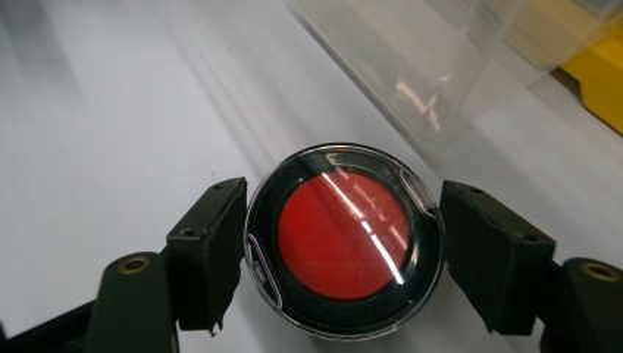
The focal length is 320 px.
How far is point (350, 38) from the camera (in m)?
0.171
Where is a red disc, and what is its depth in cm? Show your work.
Pixel: (343, 234)
Endpoints: (278, 235), (407, 235)
Size in pixels = 407 - 278 = 129 px
Real size ≈ 3.5 cm
Distance = focal length × real size / size in pixels = 320 × 3.5 / 129 = 8.7 cm
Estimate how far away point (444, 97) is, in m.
0.153
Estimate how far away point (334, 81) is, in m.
0.160
